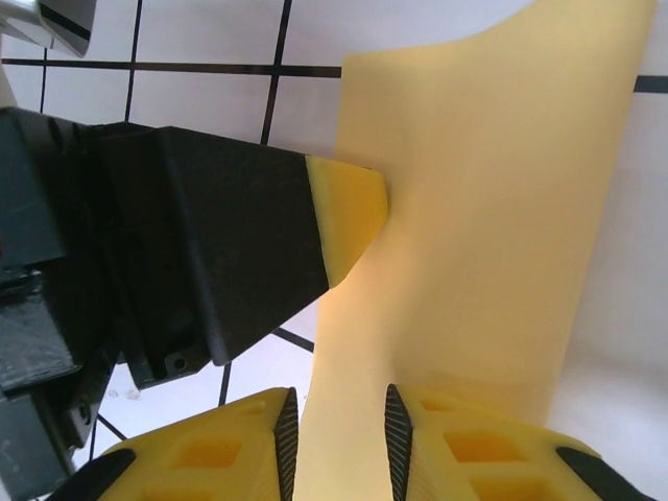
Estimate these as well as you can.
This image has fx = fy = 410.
the depth at pixel (288, 432)? Tell me briefly. 8.1 cm, roughly.
Which of the counter seen at (209, 104) and pixel (137, 453) is at the front, depth-wise? Answer in a sentence. Pixel (137, 453) is closer to the camera.
Is the camera more than 8 cm away from pixel (600, 335)? Reply YES or NO. YES
How far do you reckon pixel (64, 151) is from pixel (600, 335)? Tell me briefly. Just about 13.1 cm.
